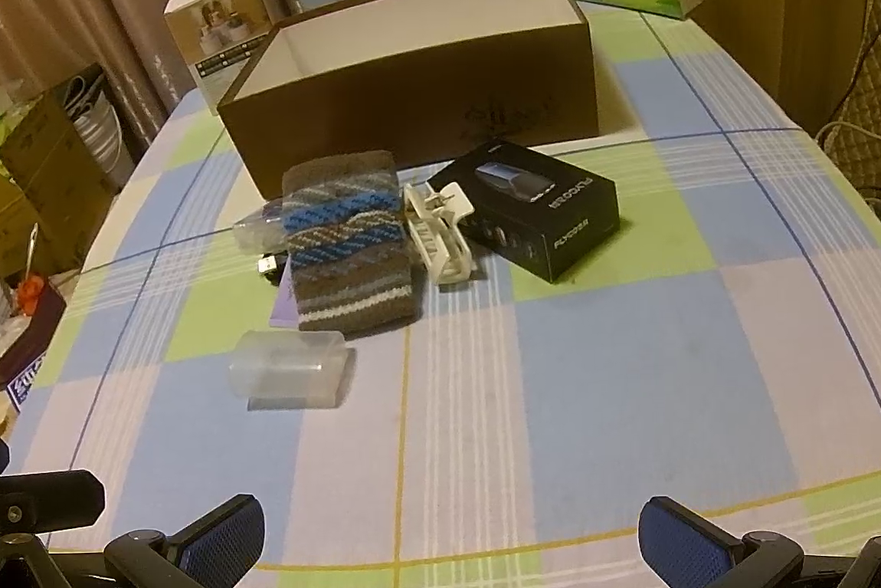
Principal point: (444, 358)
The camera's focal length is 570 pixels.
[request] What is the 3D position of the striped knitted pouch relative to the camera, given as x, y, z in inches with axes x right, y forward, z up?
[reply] -3.0, 16.3, 3.6
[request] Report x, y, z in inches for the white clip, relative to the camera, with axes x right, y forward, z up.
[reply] -0.3, 16.3, 3.7
